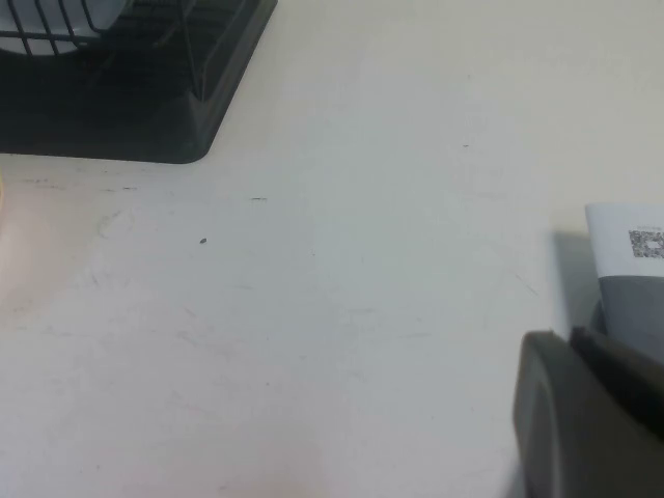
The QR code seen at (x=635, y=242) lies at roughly 301 mm from the camera.
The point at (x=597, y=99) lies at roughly 465 mm from the camera.
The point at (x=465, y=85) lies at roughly 484 mm from the camera.
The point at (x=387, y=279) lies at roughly 321 mm from the camera.
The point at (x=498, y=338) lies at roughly 291 mm from the camera.
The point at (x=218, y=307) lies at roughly 307 mm from the camera.
